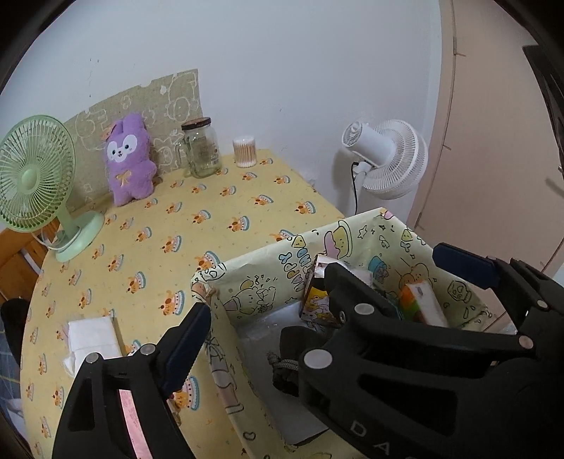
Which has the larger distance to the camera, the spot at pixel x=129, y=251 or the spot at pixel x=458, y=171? It would be the spot at pixel x=458, y=171.
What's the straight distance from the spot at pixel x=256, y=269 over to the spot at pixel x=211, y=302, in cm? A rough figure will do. Roughly 4 centimeters.
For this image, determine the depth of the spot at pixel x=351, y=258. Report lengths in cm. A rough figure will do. Maybe 22 centimeters.
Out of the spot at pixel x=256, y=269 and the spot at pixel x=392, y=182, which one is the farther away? I'd go with the spot at pixel x=392, y=182.
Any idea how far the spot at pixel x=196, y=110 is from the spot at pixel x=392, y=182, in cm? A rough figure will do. 60 centimeters or so.
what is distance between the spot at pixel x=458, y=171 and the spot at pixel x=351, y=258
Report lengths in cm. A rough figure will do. It comes to 101 centimeters.
